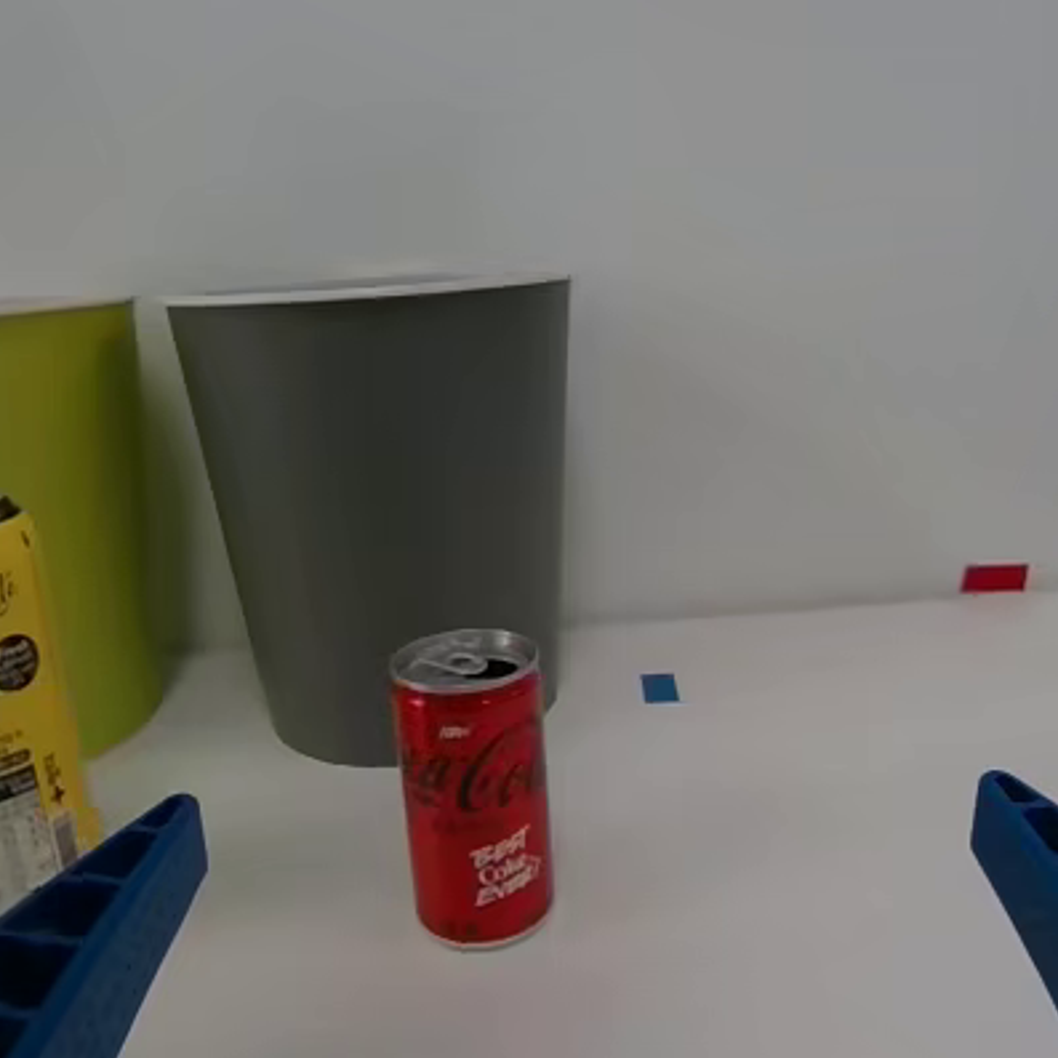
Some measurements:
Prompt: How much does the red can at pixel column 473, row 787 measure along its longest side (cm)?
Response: 11.4 cm.

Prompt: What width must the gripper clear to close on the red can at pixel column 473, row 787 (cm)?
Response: 5.0 cm.

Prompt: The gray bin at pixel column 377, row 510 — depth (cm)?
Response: 47.3 cm.

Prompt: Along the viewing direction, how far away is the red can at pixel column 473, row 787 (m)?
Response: 0.357 m.

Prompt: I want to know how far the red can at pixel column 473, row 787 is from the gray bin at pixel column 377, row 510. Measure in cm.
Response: 16.0 cm.

